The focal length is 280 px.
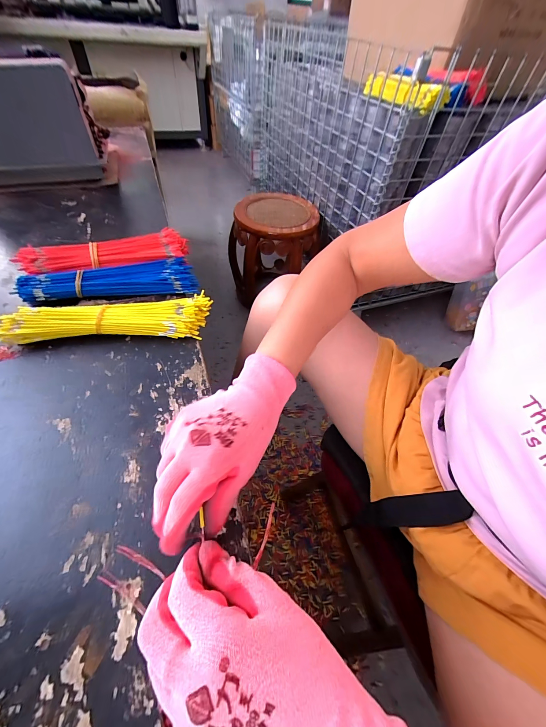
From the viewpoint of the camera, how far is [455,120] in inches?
27.42

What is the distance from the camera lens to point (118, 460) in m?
0.290

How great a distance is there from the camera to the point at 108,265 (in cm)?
44.5

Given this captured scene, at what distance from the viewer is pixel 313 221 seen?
1.060 m

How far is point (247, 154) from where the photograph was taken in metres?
1.708

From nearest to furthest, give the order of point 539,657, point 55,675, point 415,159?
point 55,675, point 539,657, point 415,159

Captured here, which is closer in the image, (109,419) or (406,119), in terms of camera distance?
(109,419)

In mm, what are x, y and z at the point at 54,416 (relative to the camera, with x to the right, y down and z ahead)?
(-248, 59, 315)

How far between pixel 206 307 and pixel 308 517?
645 millimetres

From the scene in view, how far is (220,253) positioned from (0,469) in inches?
54.19

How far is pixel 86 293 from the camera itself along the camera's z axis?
412mm

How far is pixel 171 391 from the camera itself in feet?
1.119

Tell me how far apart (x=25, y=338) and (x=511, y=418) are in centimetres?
51.0

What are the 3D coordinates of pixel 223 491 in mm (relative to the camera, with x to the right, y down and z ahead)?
(-40, 102, 226)

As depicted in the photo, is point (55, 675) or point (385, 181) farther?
point (385, 181)

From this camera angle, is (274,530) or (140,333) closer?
(140,333)

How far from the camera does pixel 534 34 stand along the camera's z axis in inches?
29.81

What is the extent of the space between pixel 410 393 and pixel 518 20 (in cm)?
109.4

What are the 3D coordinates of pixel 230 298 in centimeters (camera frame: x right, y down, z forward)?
(-19.8, -30.0, 128.4)

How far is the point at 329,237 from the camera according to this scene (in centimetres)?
103.7

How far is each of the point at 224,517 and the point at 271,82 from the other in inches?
59.32

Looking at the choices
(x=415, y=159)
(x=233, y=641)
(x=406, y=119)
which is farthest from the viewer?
(x=415, y=159)

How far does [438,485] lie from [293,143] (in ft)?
4.080
